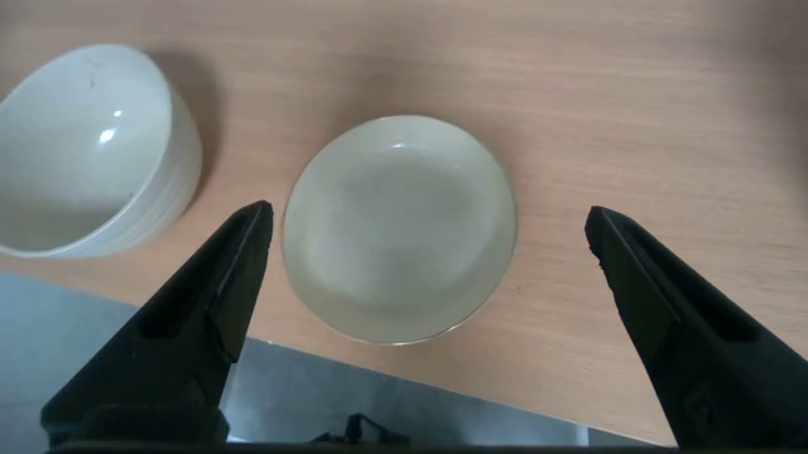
**what depth is the dish at
Report lengths in centimetres. Reply in plain English.**
28.3 cm.

**depth from camera for the bowl
Report lengths in centimetres. Reply in plain English.**
Maybe 32.2 cm.

**In the real world, how wide is the dish, in centimetres? Reply in plain English.**
14.7 cm or so.

**How far from the dish is the bowl, in centimetres? Reply in plain English.**
Just about 25.7 cm.

